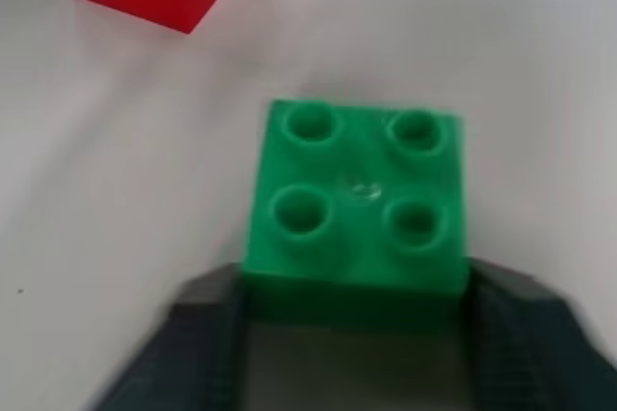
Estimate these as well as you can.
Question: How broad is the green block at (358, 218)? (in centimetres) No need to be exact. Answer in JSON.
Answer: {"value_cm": 3}

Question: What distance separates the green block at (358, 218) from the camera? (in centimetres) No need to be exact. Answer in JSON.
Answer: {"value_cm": 9}

